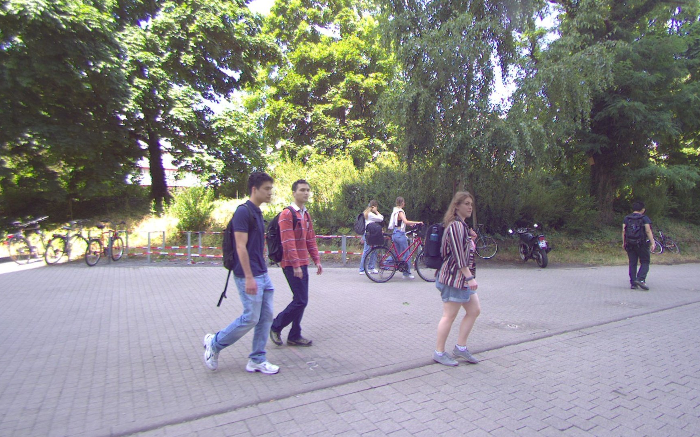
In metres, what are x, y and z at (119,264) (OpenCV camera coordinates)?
(-5.38, 1.01, 9.40)

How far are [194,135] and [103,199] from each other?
456 centimetres

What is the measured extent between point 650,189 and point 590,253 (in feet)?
20.6

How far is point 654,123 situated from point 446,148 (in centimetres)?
874

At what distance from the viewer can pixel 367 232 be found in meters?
8.21

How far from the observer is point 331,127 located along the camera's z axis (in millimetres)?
21869

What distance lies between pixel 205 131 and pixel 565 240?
14788mm

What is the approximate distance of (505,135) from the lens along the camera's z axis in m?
9.73

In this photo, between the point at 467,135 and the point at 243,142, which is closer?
the point at 467,135

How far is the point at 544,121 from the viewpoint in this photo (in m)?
11.0

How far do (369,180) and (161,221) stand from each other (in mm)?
7730

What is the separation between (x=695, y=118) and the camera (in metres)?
16.9

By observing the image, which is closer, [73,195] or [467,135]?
[467,135]

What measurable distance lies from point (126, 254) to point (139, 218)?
3.34 m

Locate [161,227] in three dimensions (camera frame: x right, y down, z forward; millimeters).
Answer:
(-6241, 276, 13336)

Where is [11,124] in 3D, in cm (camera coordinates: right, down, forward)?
(-991, -267, 1186)

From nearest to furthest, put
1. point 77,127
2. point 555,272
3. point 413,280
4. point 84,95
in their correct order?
point 413,280 → point 555,272 → point 77,127 → point 84,95

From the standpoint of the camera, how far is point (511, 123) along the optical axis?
9774mm

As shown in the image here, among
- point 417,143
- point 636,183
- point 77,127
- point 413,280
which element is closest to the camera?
point 413,280

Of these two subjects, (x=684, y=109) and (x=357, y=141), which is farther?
(x=357, y=141)

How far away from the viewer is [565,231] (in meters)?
14.7

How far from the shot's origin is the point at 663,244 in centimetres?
1537

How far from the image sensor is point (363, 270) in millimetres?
8222
